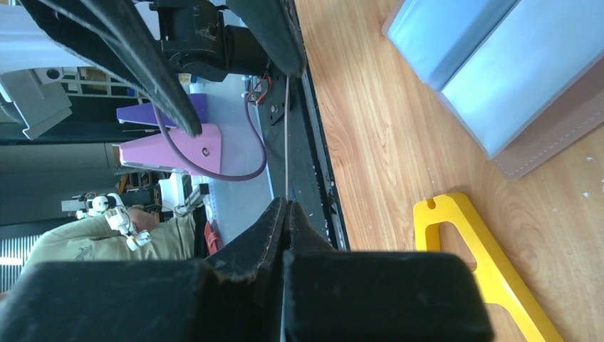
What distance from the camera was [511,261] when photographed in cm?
18.4

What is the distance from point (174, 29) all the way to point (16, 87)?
0.478 meters

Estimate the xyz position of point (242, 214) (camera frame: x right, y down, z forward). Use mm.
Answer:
(-112, 90, 608)

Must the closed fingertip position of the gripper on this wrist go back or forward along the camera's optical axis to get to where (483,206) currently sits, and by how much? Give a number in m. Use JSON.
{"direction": "forward", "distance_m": 0.047}

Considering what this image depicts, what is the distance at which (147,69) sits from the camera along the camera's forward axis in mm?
102

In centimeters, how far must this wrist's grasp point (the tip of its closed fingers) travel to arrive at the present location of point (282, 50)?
7.1

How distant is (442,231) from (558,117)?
0.100 m

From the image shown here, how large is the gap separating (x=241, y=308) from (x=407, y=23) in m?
0.234

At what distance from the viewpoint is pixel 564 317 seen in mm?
164

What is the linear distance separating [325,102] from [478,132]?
0.184 meters

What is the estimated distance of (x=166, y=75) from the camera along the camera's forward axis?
10.4 centimetres

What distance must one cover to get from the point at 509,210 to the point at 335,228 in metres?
0.199

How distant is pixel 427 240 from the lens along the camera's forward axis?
219mm

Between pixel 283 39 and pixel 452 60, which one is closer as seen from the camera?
pixel 283 39

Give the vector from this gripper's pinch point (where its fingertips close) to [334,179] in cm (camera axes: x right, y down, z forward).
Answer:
(4.7, -0.6, 20.3)

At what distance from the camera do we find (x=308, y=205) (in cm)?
38.8

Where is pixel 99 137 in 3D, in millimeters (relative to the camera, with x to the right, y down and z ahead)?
(-2381, -375, 3618)

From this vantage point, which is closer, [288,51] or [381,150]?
[288,51]

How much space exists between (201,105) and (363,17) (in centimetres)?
57.0

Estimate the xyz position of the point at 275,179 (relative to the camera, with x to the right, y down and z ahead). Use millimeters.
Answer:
(-35, 16, 456)

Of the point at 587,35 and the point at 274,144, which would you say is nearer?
the point at 587,35

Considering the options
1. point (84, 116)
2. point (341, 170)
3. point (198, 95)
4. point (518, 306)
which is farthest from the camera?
point (84, 116)

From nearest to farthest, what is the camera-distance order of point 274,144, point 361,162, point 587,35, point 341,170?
point 587,35, point 361,162, point 341,170, point 274,144

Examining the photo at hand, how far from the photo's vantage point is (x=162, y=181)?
1044mm

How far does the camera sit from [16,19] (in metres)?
0.306

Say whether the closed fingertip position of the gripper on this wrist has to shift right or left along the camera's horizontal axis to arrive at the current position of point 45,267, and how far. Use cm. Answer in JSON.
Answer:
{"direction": "left", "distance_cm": 2.2}

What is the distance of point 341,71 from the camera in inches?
12.29
